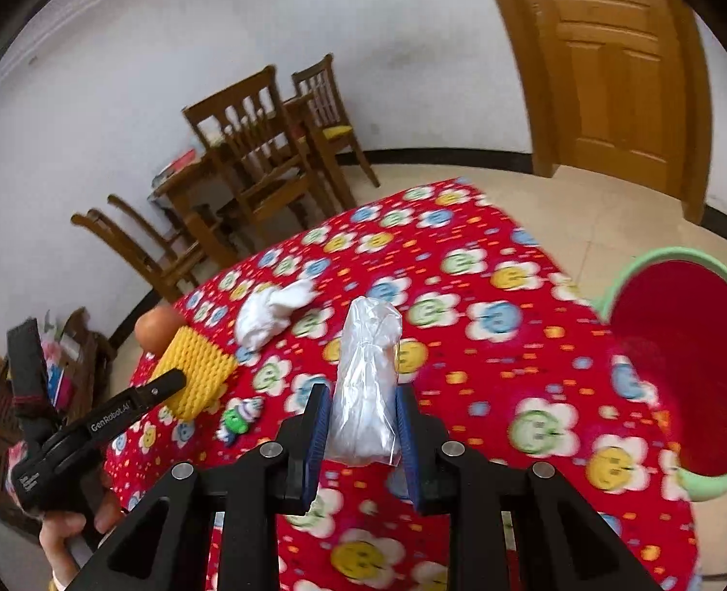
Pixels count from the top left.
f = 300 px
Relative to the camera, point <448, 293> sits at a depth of 0.23 m.
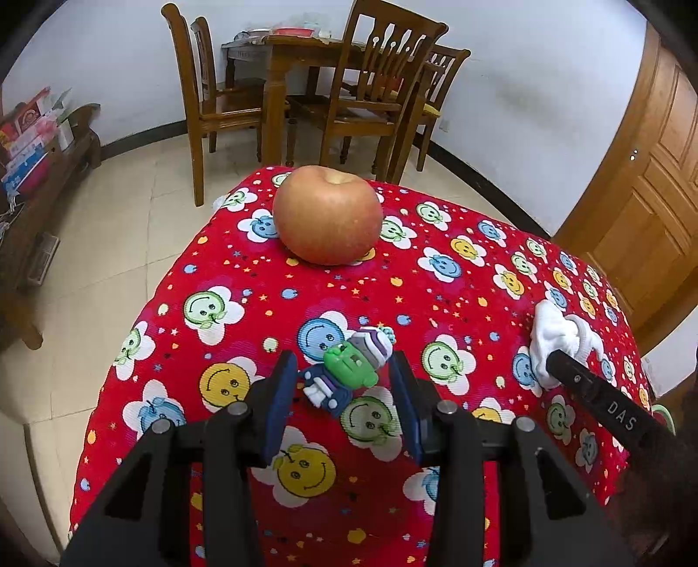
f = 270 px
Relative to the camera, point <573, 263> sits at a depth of 0.28 m.
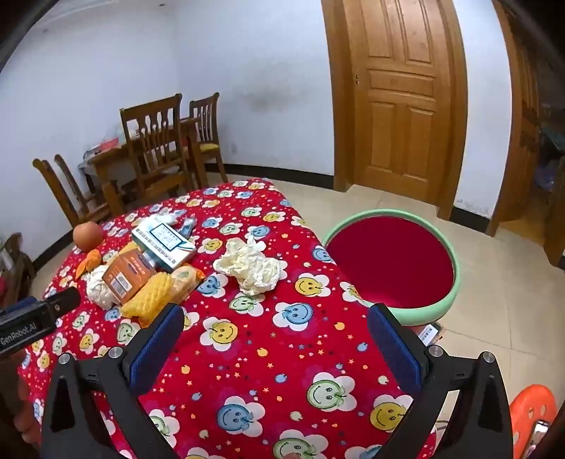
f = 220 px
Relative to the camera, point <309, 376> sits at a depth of 0.15 m.
